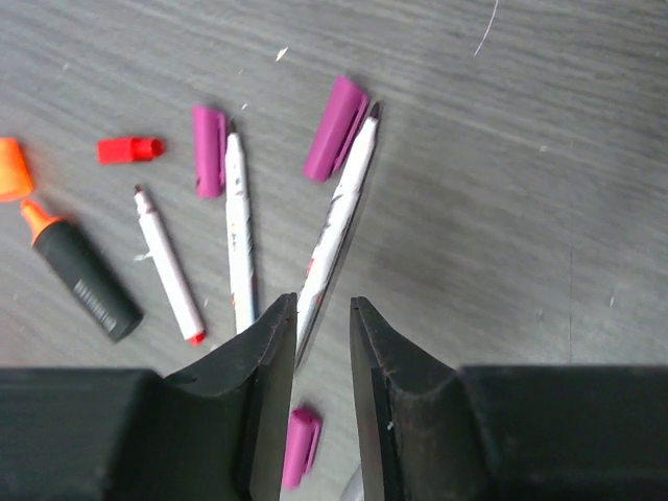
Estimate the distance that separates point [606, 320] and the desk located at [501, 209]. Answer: 5.5cm
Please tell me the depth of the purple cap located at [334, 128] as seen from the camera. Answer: 16.3cm
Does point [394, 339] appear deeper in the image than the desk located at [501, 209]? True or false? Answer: false
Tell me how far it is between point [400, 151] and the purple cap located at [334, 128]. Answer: 2.8cm
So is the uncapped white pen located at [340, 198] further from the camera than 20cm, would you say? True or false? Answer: false
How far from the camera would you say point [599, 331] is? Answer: 14.9cm
